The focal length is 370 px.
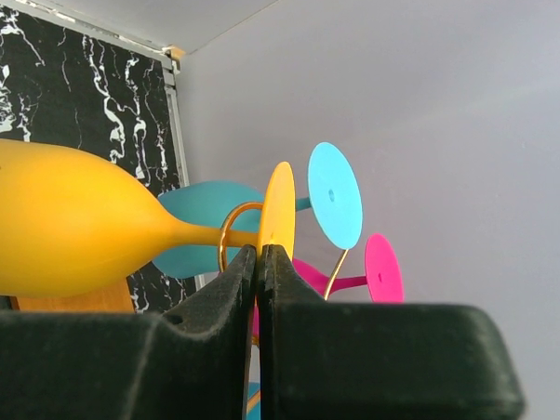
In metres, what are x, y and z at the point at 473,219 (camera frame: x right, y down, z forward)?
(0.206, 0.010, 0.389)

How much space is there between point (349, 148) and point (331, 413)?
1.515ft

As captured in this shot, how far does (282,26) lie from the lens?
21.34 inches

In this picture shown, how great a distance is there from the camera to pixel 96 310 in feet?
1.36

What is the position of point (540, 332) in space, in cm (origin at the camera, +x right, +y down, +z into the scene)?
(25.6, 12.0, 35.5)

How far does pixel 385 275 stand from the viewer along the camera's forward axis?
314 mm

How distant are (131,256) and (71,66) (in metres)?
0.43

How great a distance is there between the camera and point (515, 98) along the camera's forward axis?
1.202 feet

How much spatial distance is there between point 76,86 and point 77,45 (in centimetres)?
6.2

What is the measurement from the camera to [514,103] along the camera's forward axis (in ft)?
1.20

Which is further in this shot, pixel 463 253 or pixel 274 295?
pixel 463 253

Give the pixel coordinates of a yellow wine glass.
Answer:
[56, 229]

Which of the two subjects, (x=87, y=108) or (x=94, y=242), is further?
(x=87, y=108)

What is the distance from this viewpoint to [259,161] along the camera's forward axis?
560 mm

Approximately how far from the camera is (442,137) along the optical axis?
0.41 m

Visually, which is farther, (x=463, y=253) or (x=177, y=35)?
(x=177, y=35)

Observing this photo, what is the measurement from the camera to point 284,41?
538mm

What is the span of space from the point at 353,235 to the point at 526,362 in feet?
0.85
